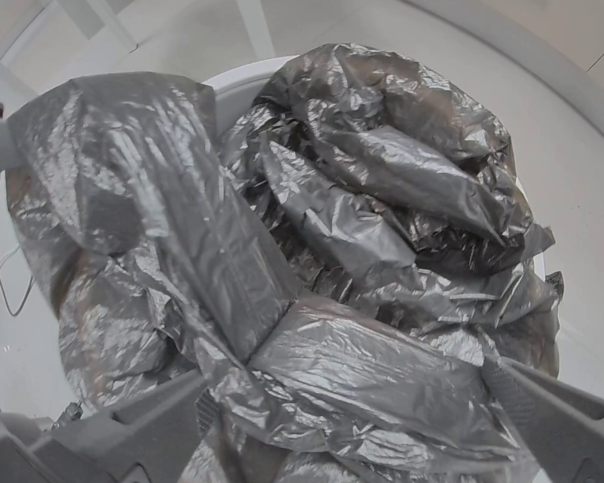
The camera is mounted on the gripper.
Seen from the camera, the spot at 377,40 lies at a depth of 0.42 meters.
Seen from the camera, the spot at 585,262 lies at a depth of 0.27 meters.
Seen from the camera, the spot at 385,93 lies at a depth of 0.10 meters.
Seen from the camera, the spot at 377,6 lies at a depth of 0.44 meters.
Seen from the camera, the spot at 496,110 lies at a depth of 0.35 meters.
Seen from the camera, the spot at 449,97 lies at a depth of 0.09 meters.
